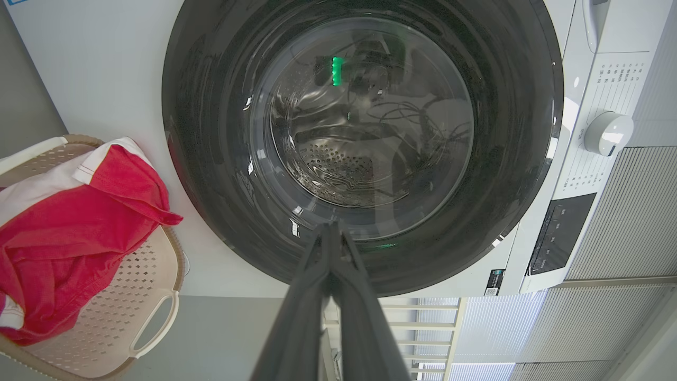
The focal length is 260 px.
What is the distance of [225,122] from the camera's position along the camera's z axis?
30.3 centimetres

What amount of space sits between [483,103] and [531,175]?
10.1 cm

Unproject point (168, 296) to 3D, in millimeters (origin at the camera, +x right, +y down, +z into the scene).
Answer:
(-269, 179, 408)

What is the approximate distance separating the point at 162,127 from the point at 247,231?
180mm

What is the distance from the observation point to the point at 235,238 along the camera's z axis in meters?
0.37

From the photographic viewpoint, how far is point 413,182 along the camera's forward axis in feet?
1.20

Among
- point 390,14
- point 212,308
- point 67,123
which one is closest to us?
point 390,14

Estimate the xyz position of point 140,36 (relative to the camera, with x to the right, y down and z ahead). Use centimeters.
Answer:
(-22.8, -17.2, 29.0)

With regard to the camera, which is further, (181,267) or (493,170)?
(181,267)

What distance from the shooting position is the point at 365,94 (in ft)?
1.07

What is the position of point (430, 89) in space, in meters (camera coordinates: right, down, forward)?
(0.112, -0.114, 0.308)

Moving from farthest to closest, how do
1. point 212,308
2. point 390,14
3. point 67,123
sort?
point 212,308 > point 67,123 > point 390,14

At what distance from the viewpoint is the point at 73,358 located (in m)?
0.31

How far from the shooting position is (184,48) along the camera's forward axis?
0.863ft

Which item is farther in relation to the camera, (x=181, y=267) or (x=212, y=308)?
(x=212, y=308)

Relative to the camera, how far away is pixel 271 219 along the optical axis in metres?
0.37

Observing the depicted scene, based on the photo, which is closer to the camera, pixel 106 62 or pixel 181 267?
pixel 106 62

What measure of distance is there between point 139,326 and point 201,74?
14.39 inches

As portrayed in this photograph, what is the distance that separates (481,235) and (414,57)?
0.24 metres

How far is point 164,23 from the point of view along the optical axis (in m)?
0.28

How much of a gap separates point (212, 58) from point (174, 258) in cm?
34.0

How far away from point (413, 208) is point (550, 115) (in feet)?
0.62

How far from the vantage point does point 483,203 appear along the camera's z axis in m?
0.33
